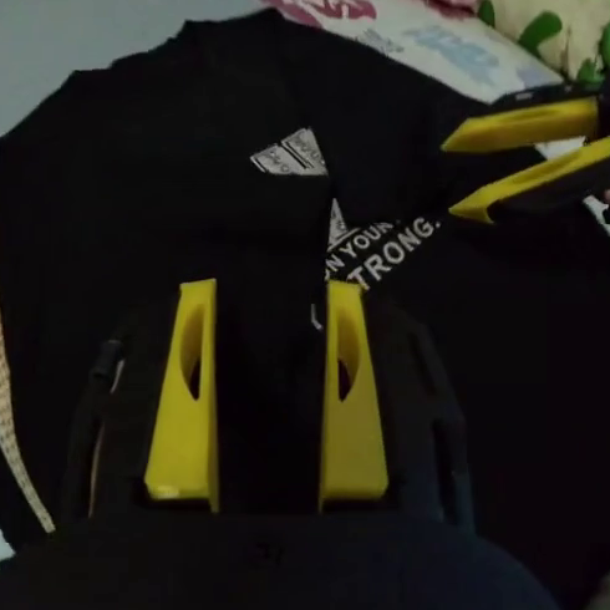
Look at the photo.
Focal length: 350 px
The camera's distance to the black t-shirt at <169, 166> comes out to 28.5 centimetres.
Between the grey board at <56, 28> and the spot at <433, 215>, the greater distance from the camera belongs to the grey board at <56, 28>.
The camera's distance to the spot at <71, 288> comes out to 23.4 centimetres.
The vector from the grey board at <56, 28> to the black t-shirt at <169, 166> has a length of 45.2 centimetres.
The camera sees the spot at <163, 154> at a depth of 28.9 centimetres.
